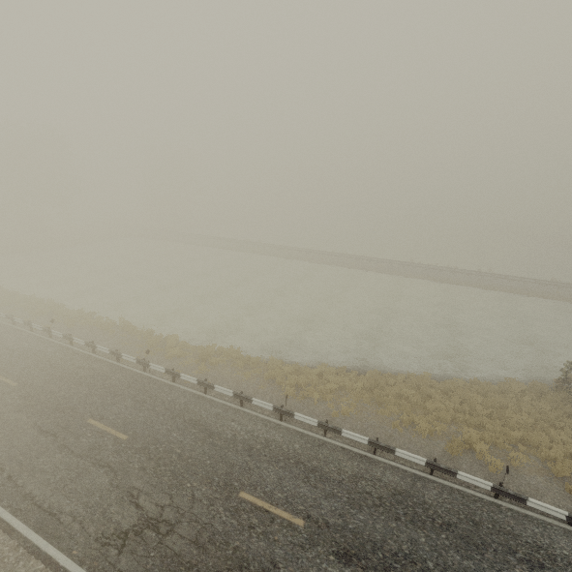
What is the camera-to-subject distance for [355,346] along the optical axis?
21.7m

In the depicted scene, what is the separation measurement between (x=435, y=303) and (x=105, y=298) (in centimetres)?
3094

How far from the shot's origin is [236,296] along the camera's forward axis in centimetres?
3009

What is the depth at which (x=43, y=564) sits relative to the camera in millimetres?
8344

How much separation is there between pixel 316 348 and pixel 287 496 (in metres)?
11.1

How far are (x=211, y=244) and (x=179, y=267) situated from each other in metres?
10.9

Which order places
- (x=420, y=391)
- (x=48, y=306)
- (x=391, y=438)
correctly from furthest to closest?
(x=48, y=306), (x=420, y=391), (x=391, y=438)

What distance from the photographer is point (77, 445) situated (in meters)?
11.7

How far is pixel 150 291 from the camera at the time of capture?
30005mm

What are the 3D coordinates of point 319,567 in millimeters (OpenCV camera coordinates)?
(901, 7599, 8539)

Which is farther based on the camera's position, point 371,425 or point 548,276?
point 548,276

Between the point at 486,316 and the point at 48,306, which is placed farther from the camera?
the point at 486,316

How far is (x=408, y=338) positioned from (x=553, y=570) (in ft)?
49.0

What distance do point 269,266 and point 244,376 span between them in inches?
1019

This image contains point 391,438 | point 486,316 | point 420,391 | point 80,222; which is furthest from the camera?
point 80,222

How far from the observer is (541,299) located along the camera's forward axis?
32.4 m

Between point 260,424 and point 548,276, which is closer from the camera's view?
point 260,424

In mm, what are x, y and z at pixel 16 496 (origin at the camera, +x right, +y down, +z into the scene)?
(-8686, 6793, 9844)

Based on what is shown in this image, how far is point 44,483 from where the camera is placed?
1029cm

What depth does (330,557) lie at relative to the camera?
8.77m

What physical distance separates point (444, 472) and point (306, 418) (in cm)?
513

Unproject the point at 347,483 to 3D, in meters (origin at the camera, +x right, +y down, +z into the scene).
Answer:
(2.14, 6.87, 10.99)
